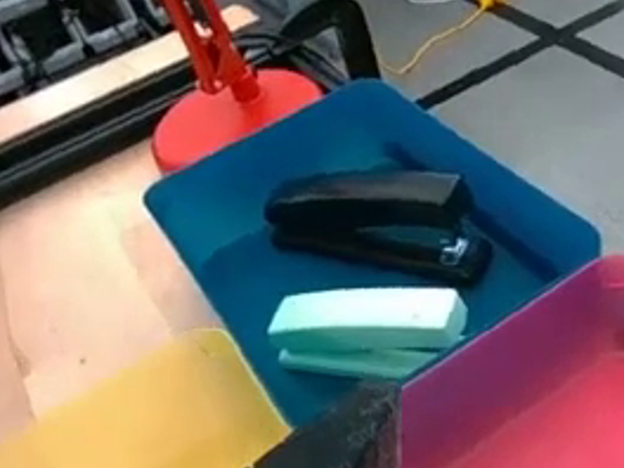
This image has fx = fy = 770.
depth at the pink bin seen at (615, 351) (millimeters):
394
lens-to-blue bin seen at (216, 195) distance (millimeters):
546
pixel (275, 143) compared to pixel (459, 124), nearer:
pixel (275, 143)
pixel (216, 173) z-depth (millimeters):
540
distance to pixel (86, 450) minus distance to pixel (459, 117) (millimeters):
-1687
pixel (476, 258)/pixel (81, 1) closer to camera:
pixel (476, 258)
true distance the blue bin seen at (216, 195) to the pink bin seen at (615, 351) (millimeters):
288
